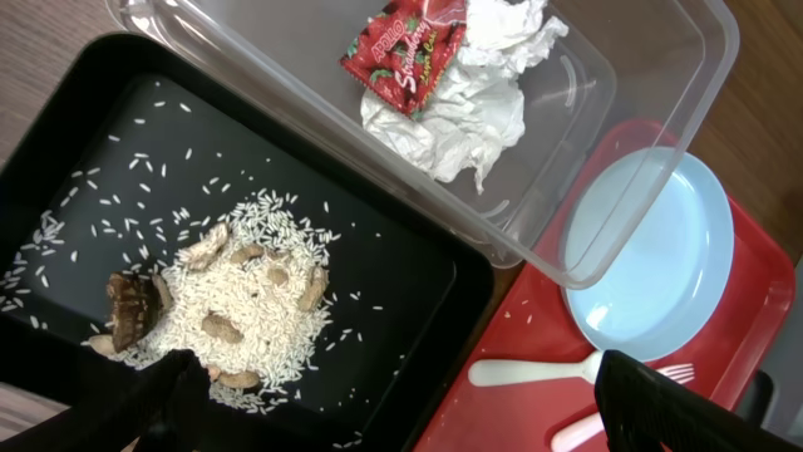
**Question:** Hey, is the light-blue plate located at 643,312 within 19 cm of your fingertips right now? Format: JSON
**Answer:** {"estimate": false}

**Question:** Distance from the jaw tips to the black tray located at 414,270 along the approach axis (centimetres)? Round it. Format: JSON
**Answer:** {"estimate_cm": 19}

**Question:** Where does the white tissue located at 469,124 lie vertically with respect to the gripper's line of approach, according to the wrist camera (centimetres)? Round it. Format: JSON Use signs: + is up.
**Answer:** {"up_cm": 1}

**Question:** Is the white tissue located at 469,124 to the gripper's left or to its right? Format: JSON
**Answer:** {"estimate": "right"}

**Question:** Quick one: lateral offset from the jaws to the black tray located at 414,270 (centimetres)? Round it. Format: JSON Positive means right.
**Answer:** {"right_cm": 1}

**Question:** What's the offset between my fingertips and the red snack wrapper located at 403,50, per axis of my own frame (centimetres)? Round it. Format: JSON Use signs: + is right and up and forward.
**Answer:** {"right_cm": 0, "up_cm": 6, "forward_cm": 20}

